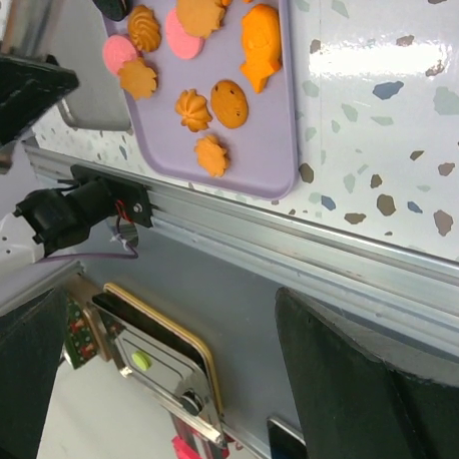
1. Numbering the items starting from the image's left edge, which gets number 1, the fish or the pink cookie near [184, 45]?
The pink cookie.
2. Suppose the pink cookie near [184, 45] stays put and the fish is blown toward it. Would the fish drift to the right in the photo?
No.
